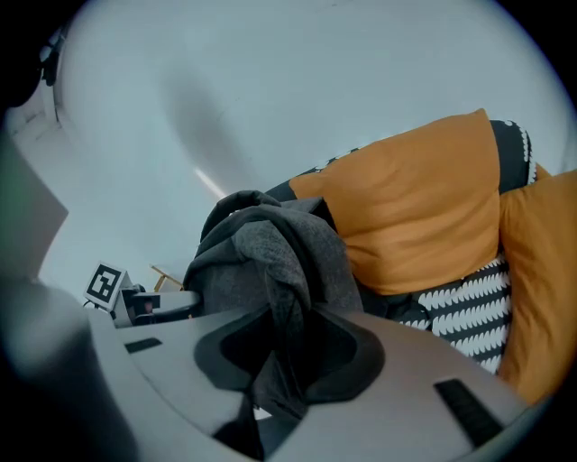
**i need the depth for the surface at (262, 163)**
41.4 centimeters

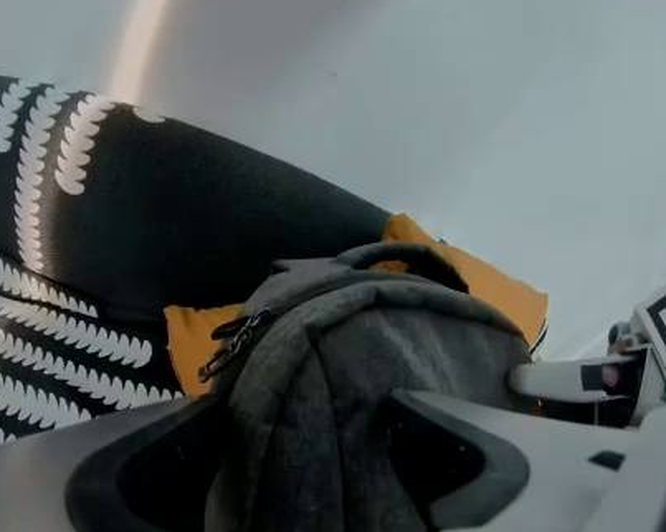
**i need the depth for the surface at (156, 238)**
26.9 centimeters

